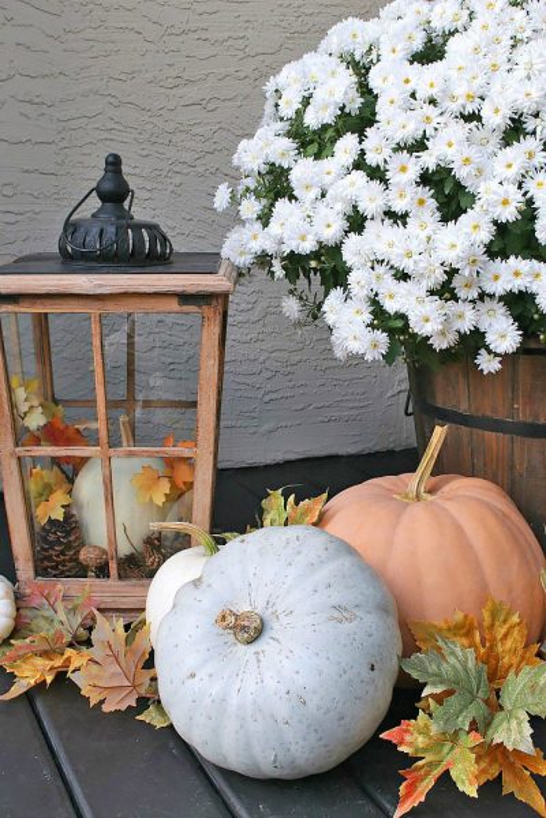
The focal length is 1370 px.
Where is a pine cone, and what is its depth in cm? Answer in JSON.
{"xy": [59, 548], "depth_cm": 164.8}
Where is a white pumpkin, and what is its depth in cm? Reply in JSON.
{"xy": [279, 653], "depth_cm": 135.5}
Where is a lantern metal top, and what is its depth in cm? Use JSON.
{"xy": [112, 228], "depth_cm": 160.5}
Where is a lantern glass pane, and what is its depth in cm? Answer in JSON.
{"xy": [152, 375], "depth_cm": 163.4}
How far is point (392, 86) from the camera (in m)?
1.571
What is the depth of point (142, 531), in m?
1.638
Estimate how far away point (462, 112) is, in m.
1.562
